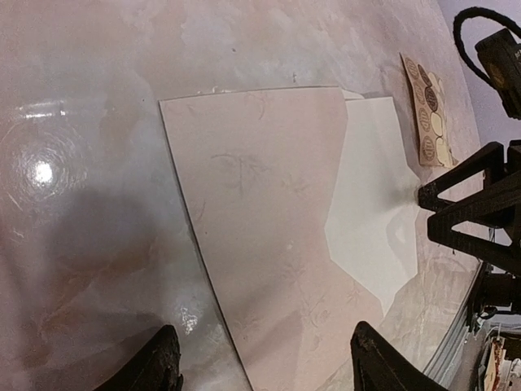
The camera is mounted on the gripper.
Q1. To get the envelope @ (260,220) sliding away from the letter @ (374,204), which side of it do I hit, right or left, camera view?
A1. right

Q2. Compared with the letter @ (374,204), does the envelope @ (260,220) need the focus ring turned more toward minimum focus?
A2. yes

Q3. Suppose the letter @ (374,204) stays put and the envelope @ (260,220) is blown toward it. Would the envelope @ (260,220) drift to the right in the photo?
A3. yes

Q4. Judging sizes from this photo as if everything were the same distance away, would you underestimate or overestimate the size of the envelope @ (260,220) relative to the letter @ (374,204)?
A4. overestimate

